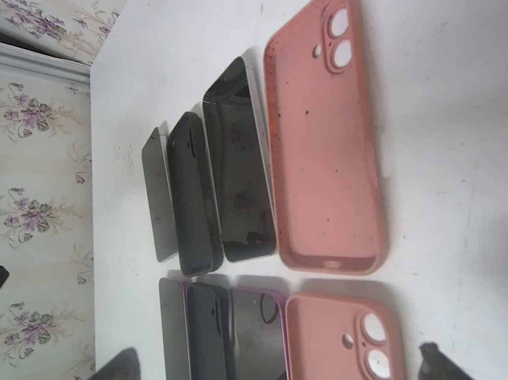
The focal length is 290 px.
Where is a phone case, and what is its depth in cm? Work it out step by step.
Position in the image: (332, 238)
Opposite edges: (305, 7), (336, 273)
Span in the image = √((336 - 305)² + (273 - 7)²) = 268 px
Physical span ≈ 15.8 cm
Depth = focal length · physical span / span in the image = 290 · 15.8 / 268 = 17.1 cm
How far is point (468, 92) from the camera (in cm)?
12.4
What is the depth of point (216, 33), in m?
0.275
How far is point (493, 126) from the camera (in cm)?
11.8
